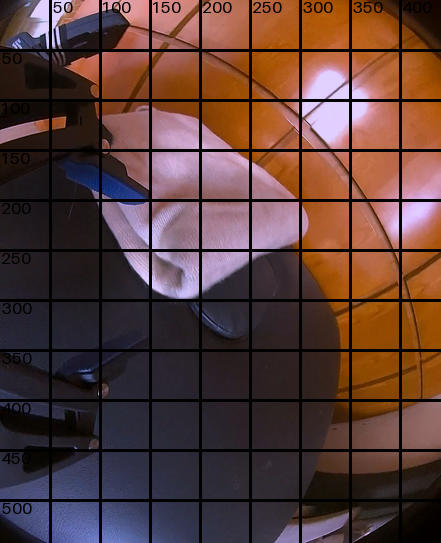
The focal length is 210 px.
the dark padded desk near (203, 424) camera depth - 14 cm
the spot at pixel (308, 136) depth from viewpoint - 31 cm
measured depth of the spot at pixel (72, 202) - 17 cm
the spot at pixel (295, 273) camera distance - 35 cm
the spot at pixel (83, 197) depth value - 18 cm
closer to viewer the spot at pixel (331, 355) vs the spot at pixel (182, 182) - The spot at pixel (182, 182)
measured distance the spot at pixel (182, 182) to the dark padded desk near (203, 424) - 23 cm
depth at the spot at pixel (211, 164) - 24 cm
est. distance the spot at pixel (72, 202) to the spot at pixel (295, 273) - 35 cm
